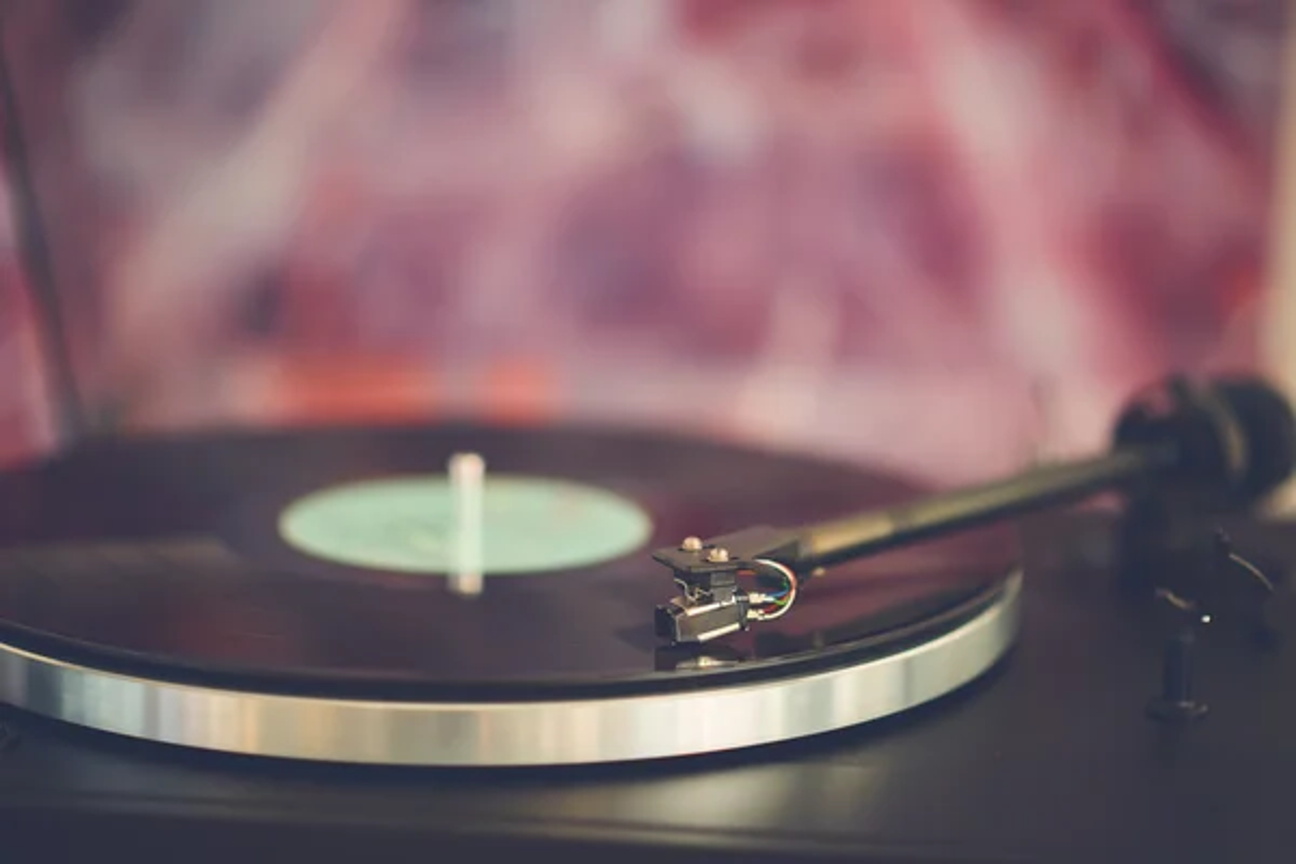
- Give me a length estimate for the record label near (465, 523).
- 3.9 in
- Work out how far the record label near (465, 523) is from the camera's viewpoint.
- 23.3 in
